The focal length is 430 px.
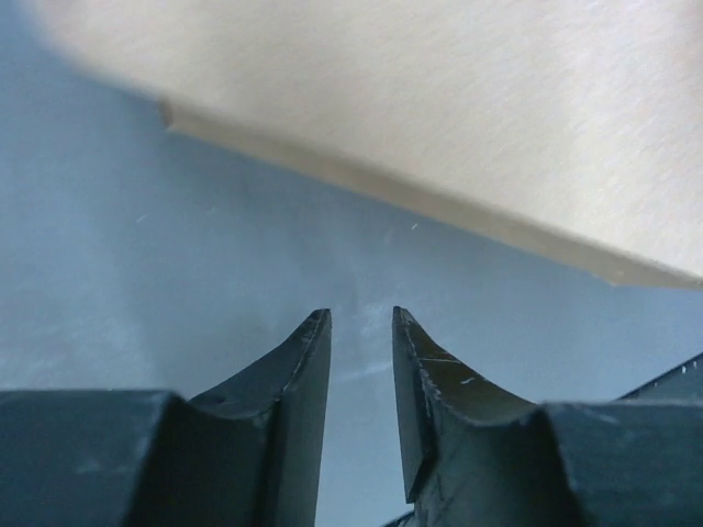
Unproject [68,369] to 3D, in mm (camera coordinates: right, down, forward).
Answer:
(-113, 41, 166)

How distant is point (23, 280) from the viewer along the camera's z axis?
0.537 feet

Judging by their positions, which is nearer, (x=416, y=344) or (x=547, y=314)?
(x=416, y=344)

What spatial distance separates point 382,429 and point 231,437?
0.172m

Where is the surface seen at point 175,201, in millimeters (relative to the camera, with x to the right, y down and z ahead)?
(-78, -27, 183)

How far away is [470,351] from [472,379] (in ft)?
0.468

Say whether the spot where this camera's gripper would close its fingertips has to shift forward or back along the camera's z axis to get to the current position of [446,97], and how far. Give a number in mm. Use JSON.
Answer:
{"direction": "back", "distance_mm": 58}

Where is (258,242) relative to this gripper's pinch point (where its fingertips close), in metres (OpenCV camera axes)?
(-0.045, -0.029, 0.043)

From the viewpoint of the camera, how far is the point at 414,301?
21.4 cm

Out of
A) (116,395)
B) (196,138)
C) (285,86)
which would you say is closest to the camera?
(116,395)

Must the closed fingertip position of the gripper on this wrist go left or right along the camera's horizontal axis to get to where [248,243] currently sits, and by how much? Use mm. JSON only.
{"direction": "left", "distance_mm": 49}

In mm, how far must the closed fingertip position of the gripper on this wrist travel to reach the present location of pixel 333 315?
53

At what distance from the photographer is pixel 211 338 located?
18.3 cm

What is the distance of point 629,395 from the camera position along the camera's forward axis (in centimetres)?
25.4

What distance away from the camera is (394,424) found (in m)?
0.207

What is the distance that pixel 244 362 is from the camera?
0.187 metres

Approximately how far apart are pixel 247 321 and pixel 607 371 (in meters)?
0.209

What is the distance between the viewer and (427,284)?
0.217m

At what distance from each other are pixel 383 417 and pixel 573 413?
18.4 cm

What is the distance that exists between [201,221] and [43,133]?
0.069m

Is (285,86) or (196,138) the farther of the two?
(196,138)

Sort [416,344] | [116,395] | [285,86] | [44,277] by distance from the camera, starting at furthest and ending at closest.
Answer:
[44,277], [416,344], [285,86], [116,395]

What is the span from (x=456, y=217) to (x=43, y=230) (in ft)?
0.605

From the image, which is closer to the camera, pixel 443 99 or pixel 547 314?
pixel 443 99

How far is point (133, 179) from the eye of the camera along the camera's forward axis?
0.178 metres

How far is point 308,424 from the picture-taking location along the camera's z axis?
0.091m

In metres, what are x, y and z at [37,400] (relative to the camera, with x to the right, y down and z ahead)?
(-0.026, 0.011, 0.034)
